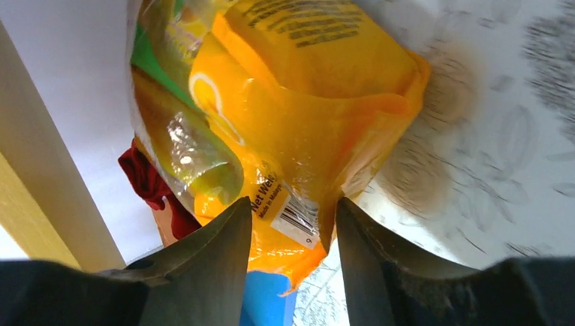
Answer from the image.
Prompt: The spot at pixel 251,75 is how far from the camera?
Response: 10.7 cm

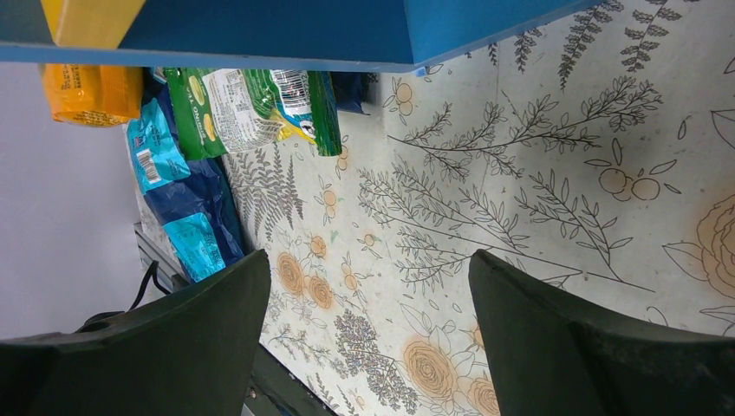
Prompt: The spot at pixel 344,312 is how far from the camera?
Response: 27.8 cm

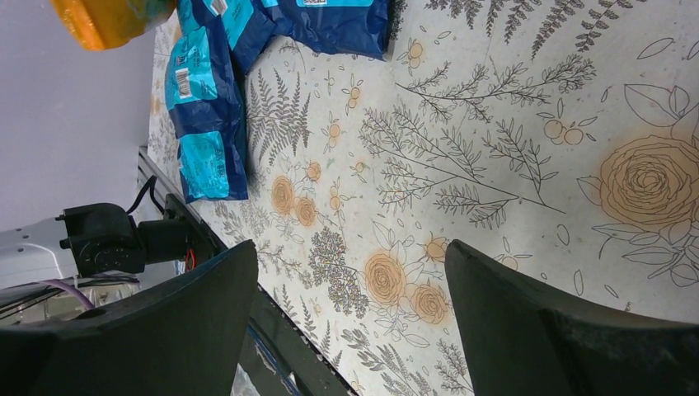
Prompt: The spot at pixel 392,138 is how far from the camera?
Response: 25.7 cm

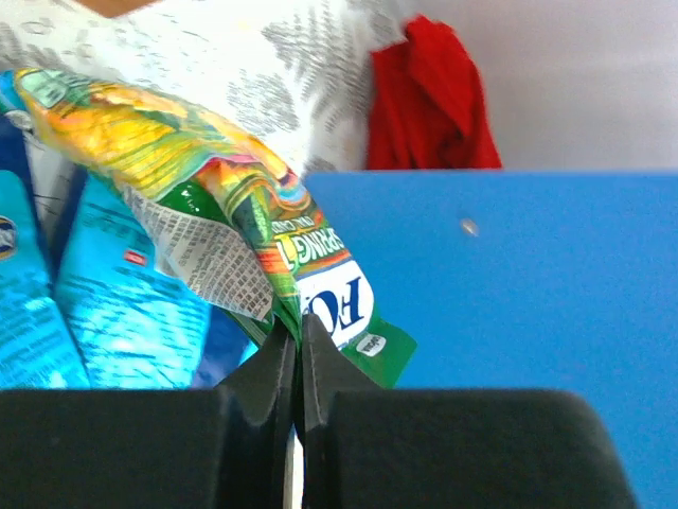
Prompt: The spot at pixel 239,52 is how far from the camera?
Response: 29.4 cm

